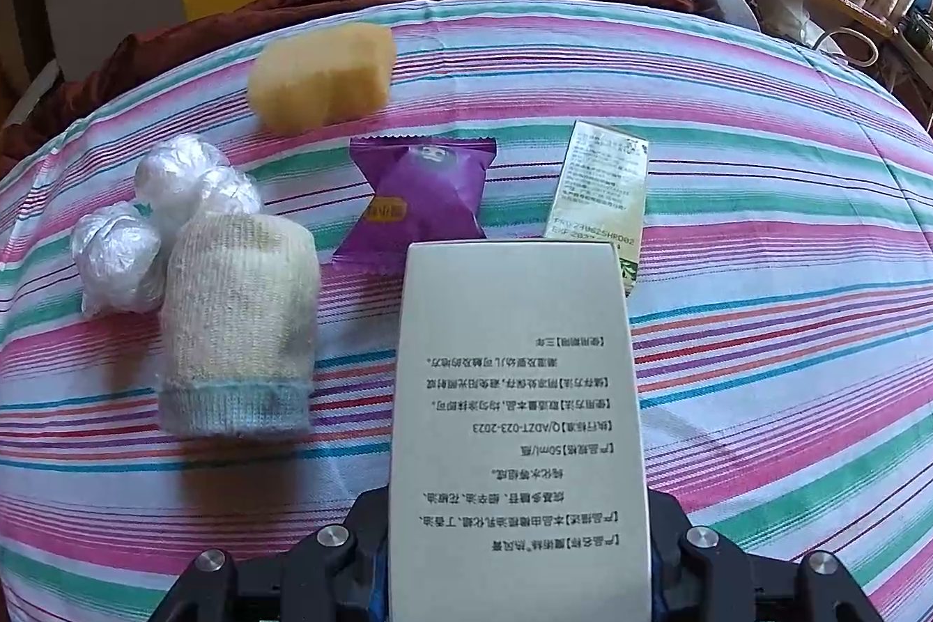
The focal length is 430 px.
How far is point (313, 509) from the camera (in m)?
0.115
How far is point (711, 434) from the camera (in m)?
0.135
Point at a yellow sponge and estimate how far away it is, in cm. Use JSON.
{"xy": [322, 76], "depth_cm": 14.7}
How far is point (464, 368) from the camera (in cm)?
8.9
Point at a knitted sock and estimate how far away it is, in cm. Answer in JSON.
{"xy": [240, 328], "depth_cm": 9.7}
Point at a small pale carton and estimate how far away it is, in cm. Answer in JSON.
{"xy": [599, 189], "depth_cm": 13.4}
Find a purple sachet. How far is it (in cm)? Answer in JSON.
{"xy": [417, 194], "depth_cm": 12.7}
